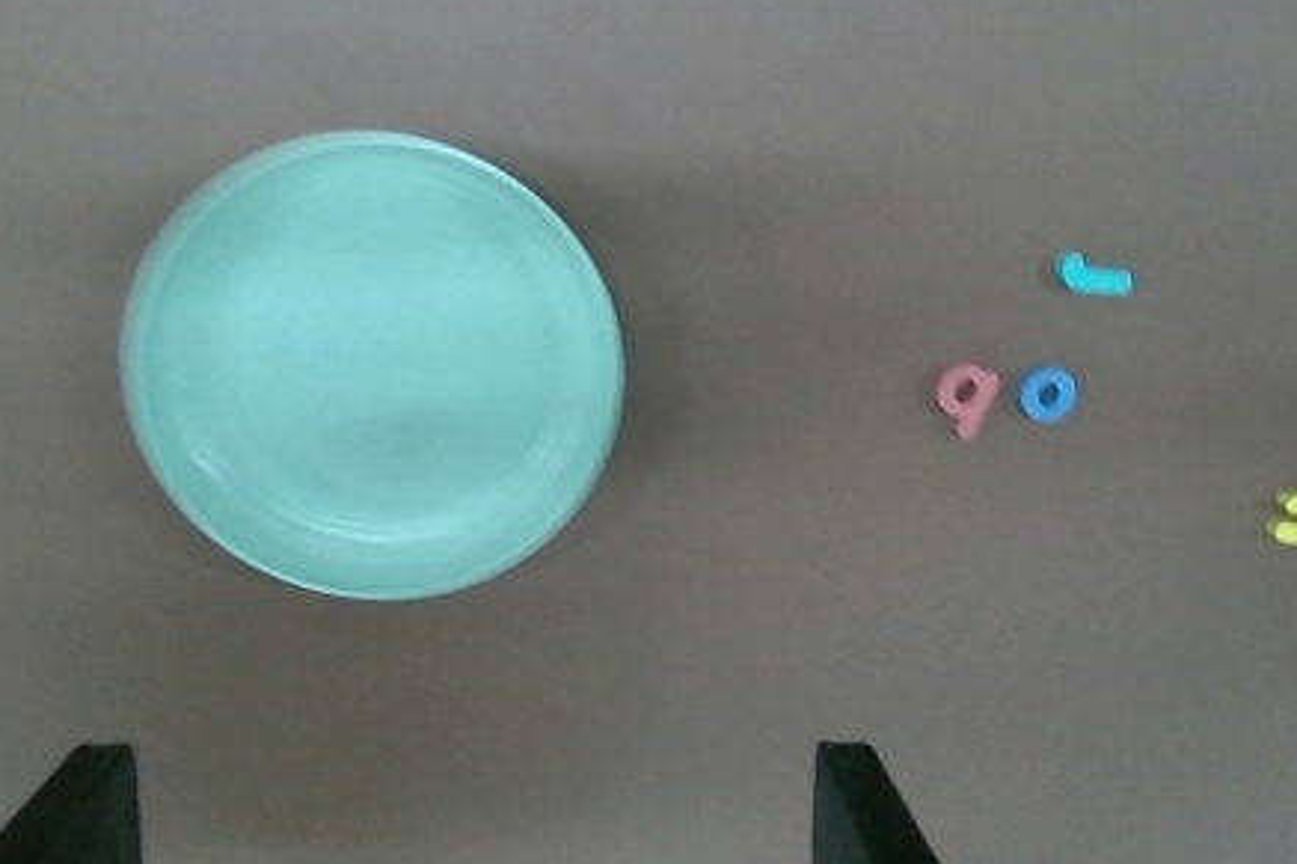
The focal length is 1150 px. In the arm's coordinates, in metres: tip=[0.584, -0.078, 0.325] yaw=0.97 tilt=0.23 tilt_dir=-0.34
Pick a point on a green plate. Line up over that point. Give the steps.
Green plate: pixel (375, 336)
Spot straight below the gripper: (476, 242)
Offset right in the image ≈ -0.045 m
Offset up in the image ≈ -0.039 m
Image right, in the arm's axes = (cos(yaw), sin(yaw)) = (cos(0.97), sin(0.97)) = (0.565, 0.825)
Image up, in the arm's axes = (-sin(yaw), cos(yaw)) = (-0.825, 0.565)
Move = offset right * image right + offset up * image up = -0.045 * (0.565, 0.825) + (-0.039) * (-0.825, 0.565) = (0.007, -0.059) m
Target = tip + move = (0.584, -0.078) + (0.007, -0.059) = (0.591, -0.137) m
Distance to move = sqrt(0.007^2 + (-0.059)^2) = 0.059 m
Already lined up (within 0.02 m)? 0.059 >= 0.02, so no
